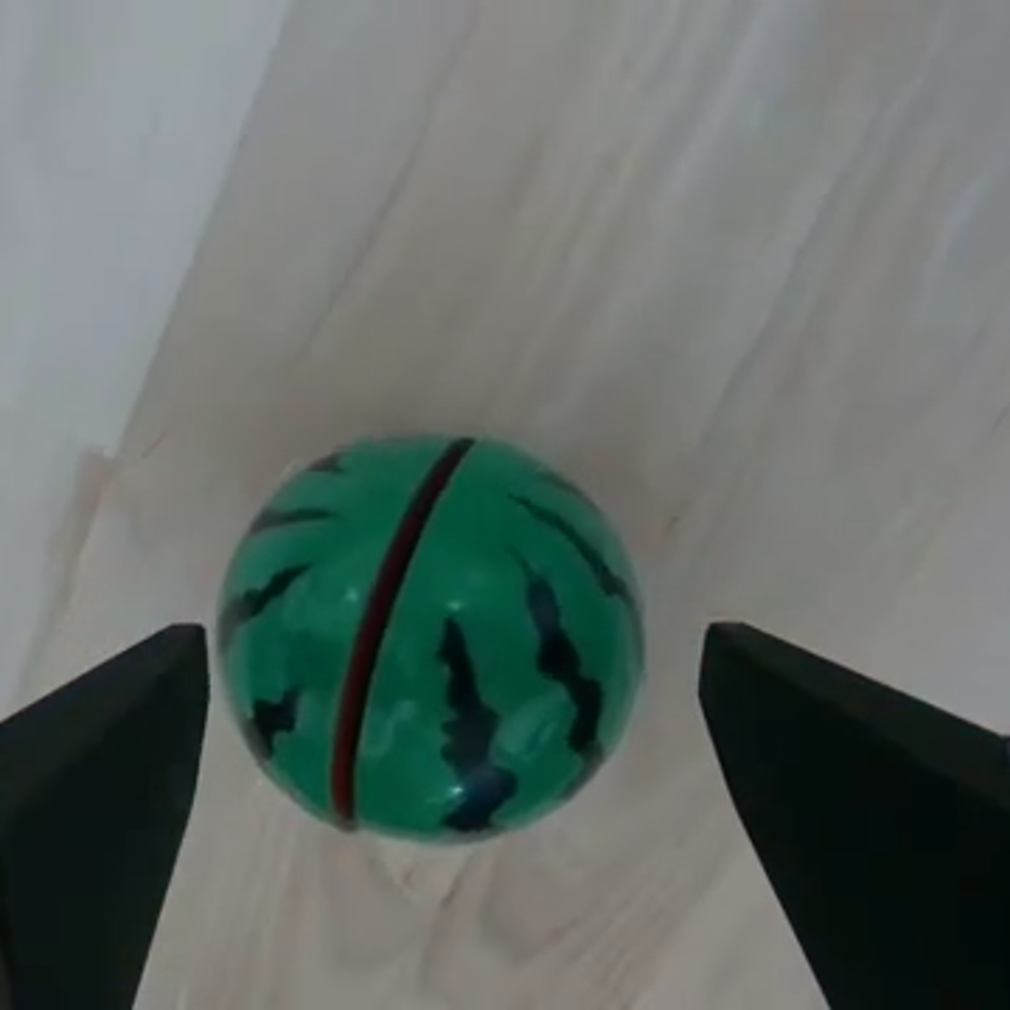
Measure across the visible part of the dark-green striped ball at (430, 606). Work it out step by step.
Physical size ≈ 5.6 cm
Edges: (430, 436), (430, 840)
Size in the image = 840 − 436 = 404 px
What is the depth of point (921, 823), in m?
0.071
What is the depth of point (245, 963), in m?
0.196
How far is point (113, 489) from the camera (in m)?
0.171
